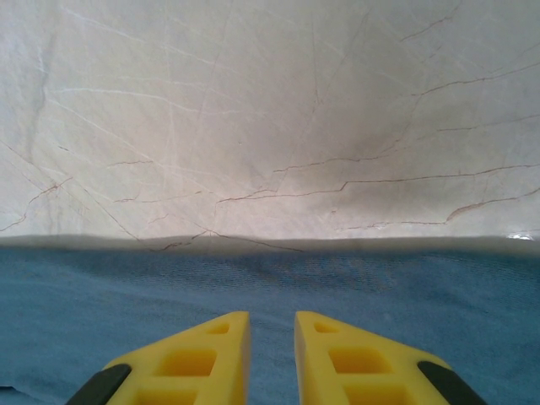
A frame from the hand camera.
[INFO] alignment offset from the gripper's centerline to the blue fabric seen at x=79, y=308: 11 cm to the left and 7 cm down.
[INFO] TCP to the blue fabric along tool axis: 8 cm.
